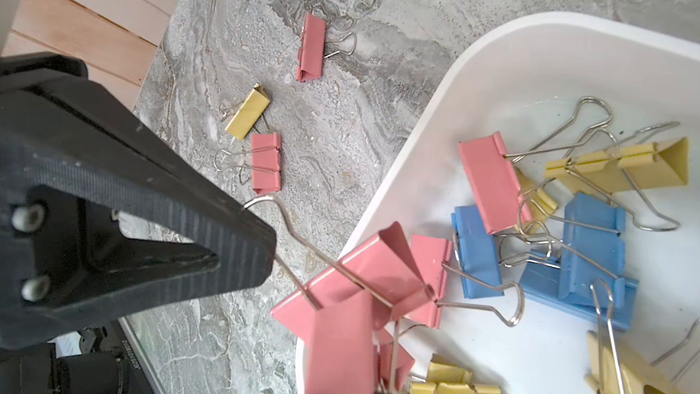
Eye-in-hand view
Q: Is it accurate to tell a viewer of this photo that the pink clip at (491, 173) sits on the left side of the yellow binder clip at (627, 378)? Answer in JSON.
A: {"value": "yes"}
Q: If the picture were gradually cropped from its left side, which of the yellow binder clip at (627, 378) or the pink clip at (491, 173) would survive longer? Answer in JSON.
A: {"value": "the yellow binder clip"}
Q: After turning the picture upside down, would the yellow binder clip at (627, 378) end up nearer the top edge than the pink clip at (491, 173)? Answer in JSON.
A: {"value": "yes"}
